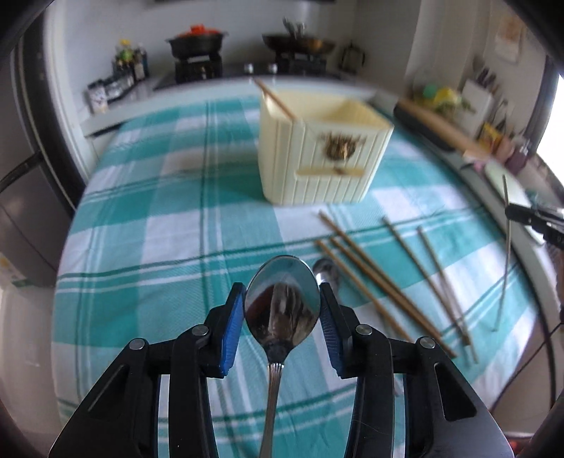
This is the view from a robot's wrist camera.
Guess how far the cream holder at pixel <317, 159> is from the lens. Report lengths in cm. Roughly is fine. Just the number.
24
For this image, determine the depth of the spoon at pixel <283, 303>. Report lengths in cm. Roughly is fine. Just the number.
10
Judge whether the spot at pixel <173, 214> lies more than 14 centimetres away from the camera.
Yes.
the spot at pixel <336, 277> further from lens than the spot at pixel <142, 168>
No.
